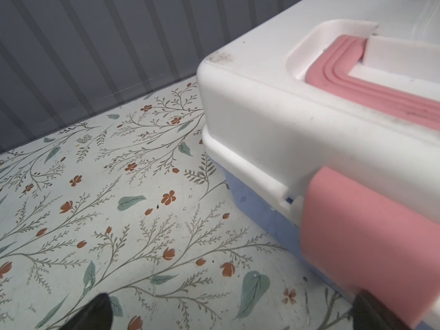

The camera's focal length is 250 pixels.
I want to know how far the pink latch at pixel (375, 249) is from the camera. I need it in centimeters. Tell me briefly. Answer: About 8.0 cm.
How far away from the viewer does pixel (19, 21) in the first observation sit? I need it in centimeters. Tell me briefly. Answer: Roughly 37.2 cm from the viewpoint.
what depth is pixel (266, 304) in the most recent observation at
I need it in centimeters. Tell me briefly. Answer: The camera is 17.3 cm from pixel (266, 304) in the most recent observation.
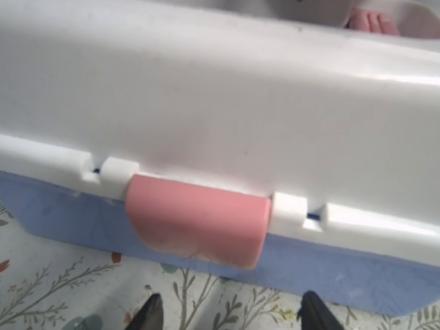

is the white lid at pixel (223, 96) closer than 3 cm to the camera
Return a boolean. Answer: false
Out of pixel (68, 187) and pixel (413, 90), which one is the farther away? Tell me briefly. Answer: I think pixel (68, 187).
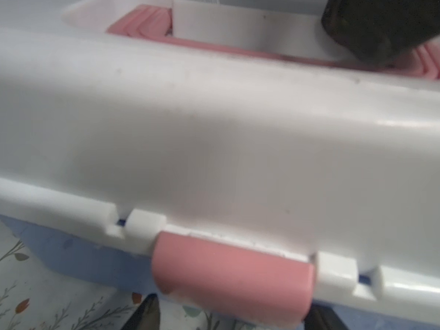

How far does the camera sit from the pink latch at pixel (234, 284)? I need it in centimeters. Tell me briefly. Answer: It's about 7.0 cm away.
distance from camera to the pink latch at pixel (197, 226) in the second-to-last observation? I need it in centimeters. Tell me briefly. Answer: I'd estimate 7.9 cm.
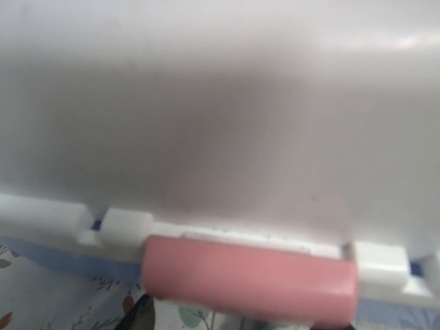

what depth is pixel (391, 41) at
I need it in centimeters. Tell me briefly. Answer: I'd estimate 3.6 cm.
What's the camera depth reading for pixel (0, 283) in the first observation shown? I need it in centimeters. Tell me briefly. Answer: It's roughly 24.6 cm from the lens.
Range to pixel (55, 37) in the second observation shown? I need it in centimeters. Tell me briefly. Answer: The camera is 6.8 cm from pixel (55, 37) in the second observation shown.
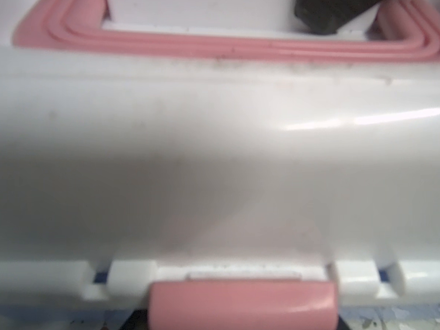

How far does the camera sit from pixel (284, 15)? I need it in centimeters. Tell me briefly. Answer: Pixel (284, 15) sits about 8.2 cm away.
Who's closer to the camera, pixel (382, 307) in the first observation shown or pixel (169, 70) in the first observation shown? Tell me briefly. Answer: I'd say pixel (382, 307) in the first observation shown.
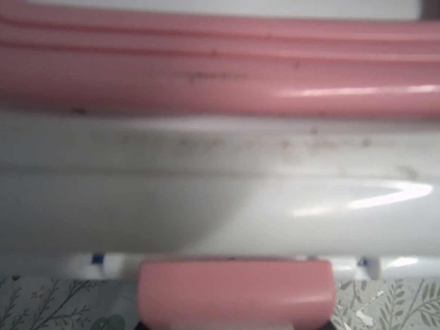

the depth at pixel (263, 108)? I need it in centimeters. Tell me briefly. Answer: Roughly 4.8 cm from the viewpoint.
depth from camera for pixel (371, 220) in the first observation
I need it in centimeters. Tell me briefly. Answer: 7.9 cm or so.
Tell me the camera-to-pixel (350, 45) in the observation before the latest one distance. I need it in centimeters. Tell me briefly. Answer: I'd say 6.2 cm.
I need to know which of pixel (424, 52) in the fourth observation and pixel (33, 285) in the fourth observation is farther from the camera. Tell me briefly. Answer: Pixel (33, 285) in the fourth observation.
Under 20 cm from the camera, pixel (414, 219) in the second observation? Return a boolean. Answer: true
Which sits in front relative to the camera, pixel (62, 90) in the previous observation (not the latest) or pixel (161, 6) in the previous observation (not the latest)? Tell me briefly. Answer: Looks like pixel (62, 90) in the previous observation (not the latest).
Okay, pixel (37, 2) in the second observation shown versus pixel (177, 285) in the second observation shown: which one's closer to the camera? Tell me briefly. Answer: Pixel (37, 2) in the second observation shown is nearer.
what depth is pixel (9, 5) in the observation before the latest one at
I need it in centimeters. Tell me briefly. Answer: Depth: 7.5 cm.
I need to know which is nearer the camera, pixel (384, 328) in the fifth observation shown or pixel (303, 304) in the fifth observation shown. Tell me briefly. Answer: Looks like pixel (303, 304) in the fifth observation shown.
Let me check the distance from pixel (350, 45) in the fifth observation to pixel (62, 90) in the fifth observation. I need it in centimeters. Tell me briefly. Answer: They're about 6.6 cm apart.
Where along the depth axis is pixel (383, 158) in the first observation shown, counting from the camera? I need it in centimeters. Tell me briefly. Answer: About 7.8 cm from the camera.
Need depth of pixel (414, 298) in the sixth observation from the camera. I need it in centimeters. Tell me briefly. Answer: About 14.2 cm.
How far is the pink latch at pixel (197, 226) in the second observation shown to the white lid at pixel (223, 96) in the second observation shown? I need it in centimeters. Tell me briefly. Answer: Close to 3.8 cm.
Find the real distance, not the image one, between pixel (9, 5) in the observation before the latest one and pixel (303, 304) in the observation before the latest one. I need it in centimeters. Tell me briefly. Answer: 11.0 cm or so.
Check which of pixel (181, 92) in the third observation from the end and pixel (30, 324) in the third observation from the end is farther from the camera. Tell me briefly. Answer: Pixel (30, 324) in the third observation from the end, by depth.
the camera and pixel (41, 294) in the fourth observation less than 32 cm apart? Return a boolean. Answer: true
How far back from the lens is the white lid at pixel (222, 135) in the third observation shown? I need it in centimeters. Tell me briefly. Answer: Approximately 6.1 cm.
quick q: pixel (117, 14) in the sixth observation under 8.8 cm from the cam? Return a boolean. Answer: true
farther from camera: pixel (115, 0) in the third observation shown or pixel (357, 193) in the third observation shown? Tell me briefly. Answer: My answer is pixel (115, 0) in the third observation shown.
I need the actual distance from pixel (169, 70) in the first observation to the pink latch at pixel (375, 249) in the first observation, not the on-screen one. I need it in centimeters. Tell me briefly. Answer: Roughly 46.2 cm in a straight line.
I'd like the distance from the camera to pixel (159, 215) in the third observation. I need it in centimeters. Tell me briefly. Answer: The camera is 8.0 cm from pixel (159, 215) in the third observation.
